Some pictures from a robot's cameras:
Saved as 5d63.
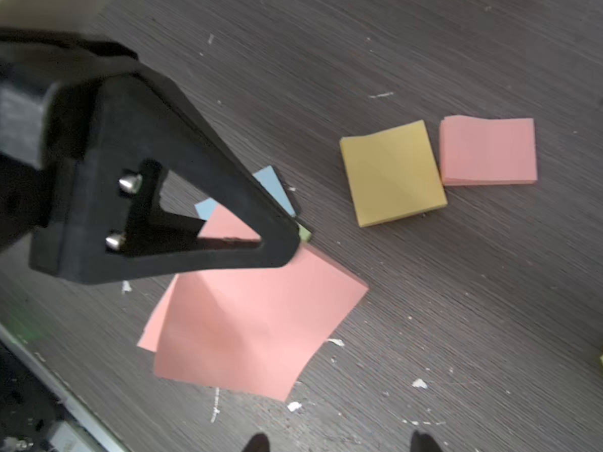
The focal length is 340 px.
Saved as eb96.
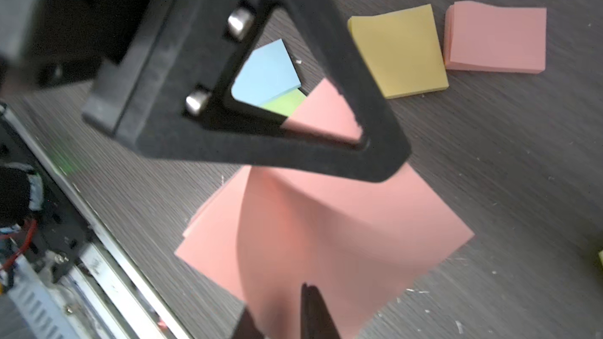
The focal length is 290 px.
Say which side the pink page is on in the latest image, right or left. Right
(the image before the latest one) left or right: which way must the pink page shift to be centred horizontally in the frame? Left
